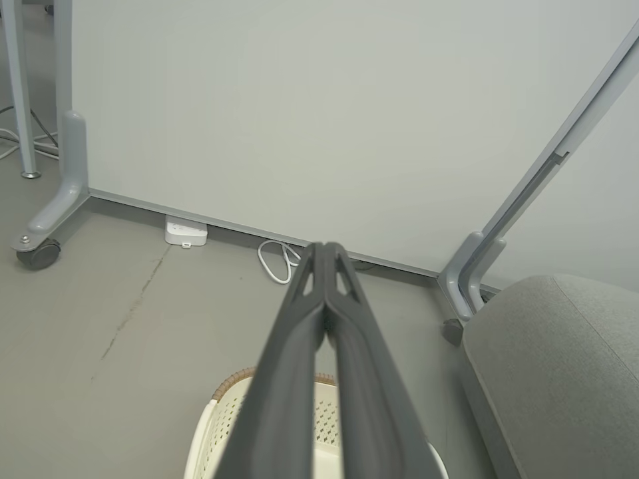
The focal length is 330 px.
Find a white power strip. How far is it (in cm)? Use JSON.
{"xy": [186, 233], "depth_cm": 76.6}
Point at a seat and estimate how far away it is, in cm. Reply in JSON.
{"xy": [573, 372], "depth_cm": 45.9}
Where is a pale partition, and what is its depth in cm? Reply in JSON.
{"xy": [307, 120], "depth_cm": 65.3}
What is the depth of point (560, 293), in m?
0.548
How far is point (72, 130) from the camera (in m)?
0.613
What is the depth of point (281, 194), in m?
0.746
